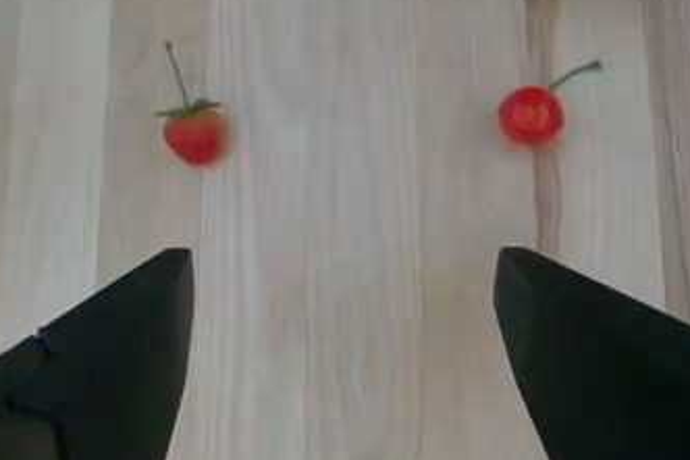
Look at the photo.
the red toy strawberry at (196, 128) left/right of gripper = left
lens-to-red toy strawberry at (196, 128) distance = 28.8 centimetres
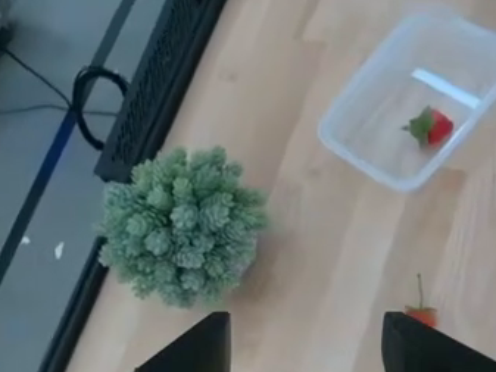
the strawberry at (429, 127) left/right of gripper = right
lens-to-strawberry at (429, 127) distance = 45.1 centimetres
